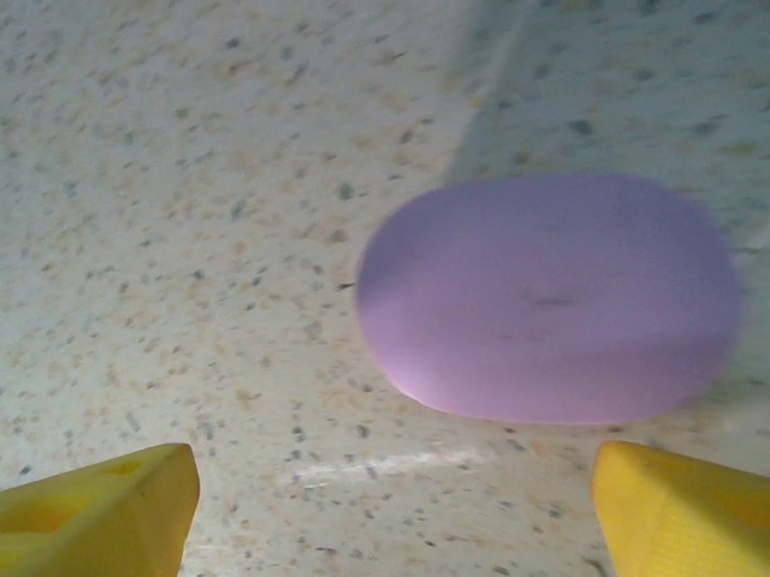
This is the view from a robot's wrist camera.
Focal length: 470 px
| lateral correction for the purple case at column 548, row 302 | Right. |
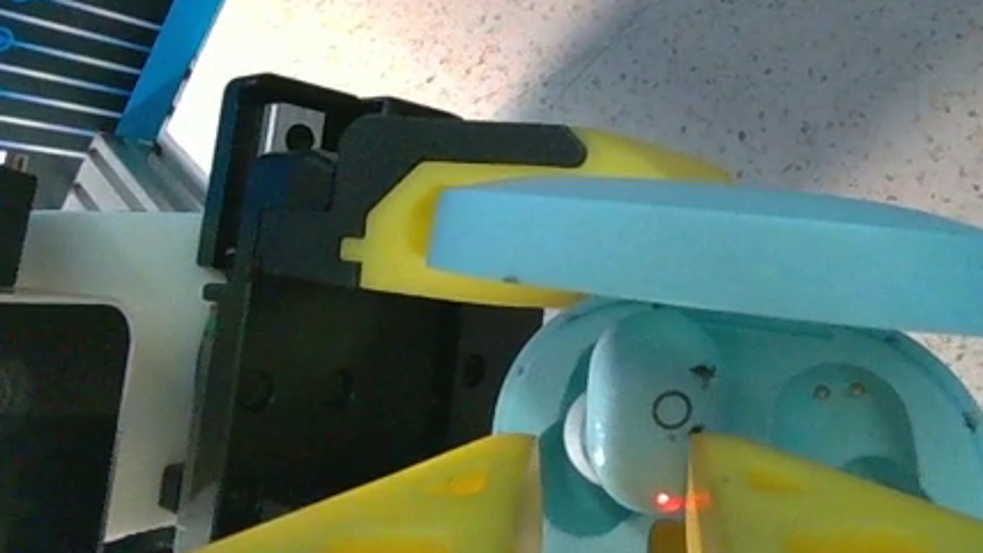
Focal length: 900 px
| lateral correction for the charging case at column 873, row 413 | Right. |
